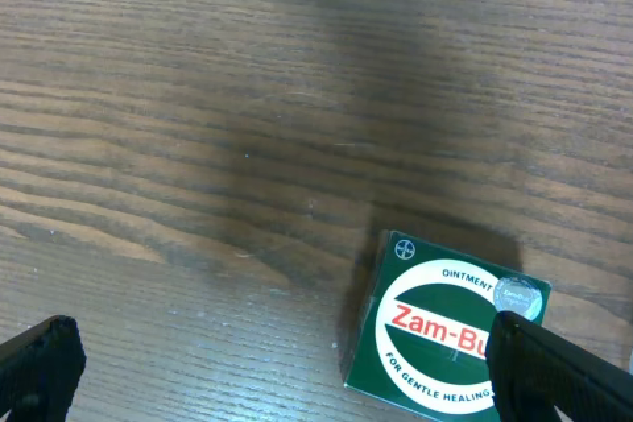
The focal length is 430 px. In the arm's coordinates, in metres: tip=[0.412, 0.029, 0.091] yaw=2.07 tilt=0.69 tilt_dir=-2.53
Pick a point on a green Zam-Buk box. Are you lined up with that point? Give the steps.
Green Zam-Buk box: at (442, 292)
Spot straight below the gripper: (289, 312)
Gap right in the picture ≈ 0.059 m
Gap up in the picture ≈ 0.010 m
Picture right, in the arm's axes = (cos(yaw), sin(yaw)) = (cos(2.07), sin(2.07)) = (-0.479, 0.878)
Picture up, in the arm's axes = (-sin(yaw), cos(yaw)) = (-0.878, -0.479)
Move = gap right · picture right + gap up · picture up = 0.059 · (-0.479, 0.878) + 0.010 · (-0.878, -0.479) = (-0.037, 0.047) m
New position = tip + move = (0.412, 0.029) + (-0.037, 0.047) = (0.375, 0.076) m
Length of the move = √((-0.037)² + 0.047²) = 0.060 m
Lined up (within 0.02 m)? 0.060 ≥ 0.02, so no
